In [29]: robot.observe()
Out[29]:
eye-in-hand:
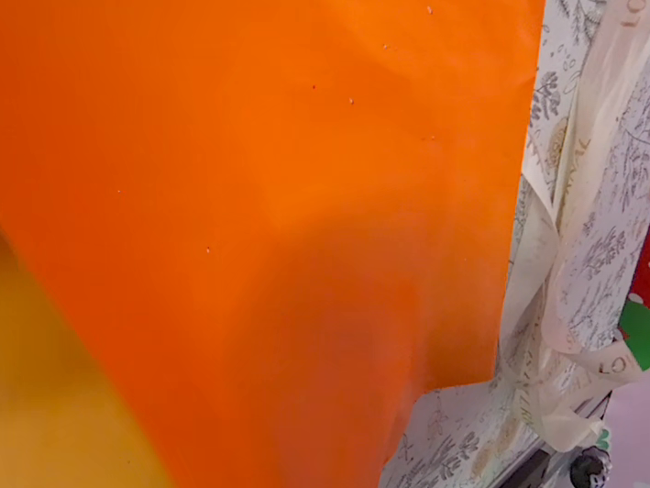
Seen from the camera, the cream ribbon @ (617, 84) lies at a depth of 331 mm.
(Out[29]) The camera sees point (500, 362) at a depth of 365 mm.
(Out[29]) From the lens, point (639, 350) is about 657 mm away.
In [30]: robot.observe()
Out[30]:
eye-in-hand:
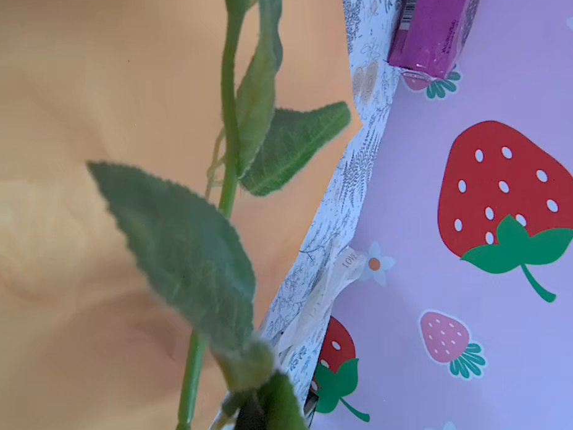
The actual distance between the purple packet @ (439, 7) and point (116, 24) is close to 375 mm.
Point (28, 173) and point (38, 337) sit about 70 mm from each other.
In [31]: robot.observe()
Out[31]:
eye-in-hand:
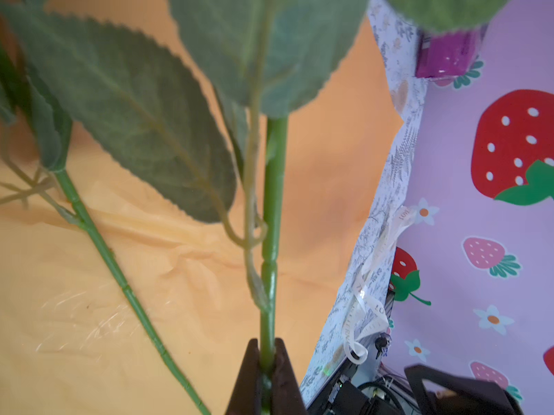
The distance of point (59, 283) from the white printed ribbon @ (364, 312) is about 453 mm.
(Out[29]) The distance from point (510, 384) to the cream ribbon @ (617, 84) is 183 mm.
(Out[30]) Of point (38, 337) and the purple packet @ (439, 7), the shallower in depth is point (38, 337).
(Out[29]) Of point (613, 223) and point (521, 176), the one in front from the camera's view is point (521, 176).
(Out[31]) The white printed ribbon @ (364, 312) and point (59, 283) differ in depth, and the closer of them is point (59, 283).
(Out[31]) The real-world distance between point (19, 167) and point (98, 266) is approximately 58 mm.
